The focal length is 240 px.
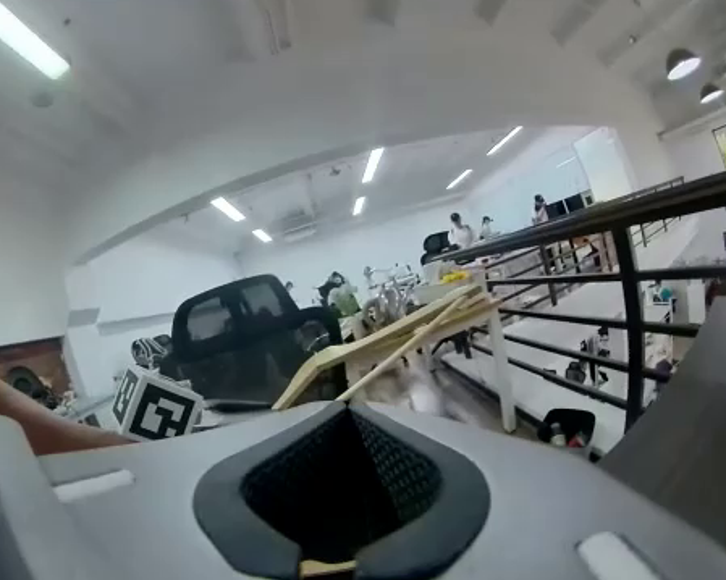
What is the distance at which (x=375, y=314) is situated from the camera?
1.149m

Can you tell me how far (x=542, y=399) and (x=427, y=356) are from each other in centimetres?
122.2

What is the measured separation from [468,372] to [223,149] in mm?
2817

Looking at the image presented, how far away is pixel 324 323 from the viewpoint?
0.672 meters

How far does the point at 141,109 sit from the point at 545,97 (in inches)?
191.78

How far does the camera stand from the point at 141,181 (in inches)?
66.15

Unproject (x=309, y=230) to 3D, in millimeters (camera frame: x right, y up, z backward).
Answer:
(-1122, 1263, -4992)

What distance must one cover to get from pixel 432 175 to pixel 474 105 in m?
2.853

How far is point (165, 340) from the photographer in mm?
2981

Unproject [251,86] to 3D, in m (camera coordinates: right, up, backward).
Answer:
(-1.044, 1.954, -1.778)

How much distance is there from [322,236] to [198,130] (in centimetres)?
342.7

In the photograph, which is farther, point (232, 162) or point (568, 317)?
point (232, 162)

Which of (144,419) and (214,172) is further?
(214,172)

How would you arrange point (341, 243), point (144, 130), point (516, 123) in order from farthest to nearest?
point (341, 243), point (516, 123), point (144, 130)

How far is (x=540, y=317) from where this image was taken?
109.0cm

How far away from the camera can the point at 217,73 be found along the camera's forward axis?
1.700 meters

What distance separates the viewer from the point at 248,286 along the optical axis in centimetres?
62.6

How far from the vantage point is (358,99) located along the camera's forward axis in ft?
6.404

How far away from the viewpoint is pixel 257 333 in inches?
24.66

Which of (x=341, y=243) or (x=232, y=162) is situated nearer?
(x=232, y=162)

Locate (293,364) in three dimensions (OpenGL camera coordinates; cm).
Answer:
(-18.7, -20.4, -63.9)

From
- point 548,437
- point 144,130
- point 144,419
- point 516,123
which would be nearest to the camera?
point 144,419

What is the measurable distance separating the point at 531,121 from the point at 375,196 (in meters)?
3.060
